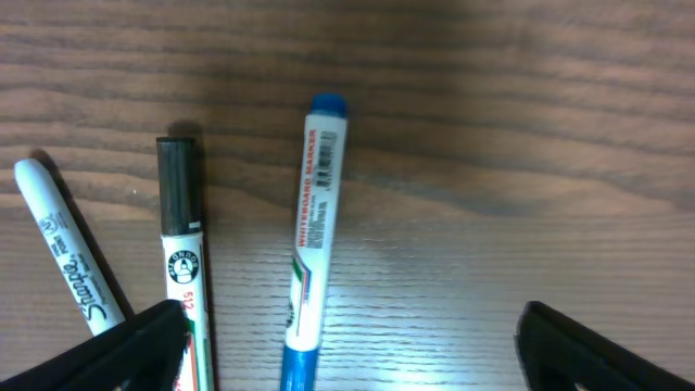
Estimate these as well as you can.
Prompt: In the approach direction, what's the distance between the fingertips and the white marker seen at (98,304) in meters? Number only.
Response: 0.037

Prompt: I'm aiming for the white marker seen at (98,304): left or right from here?
Response: left

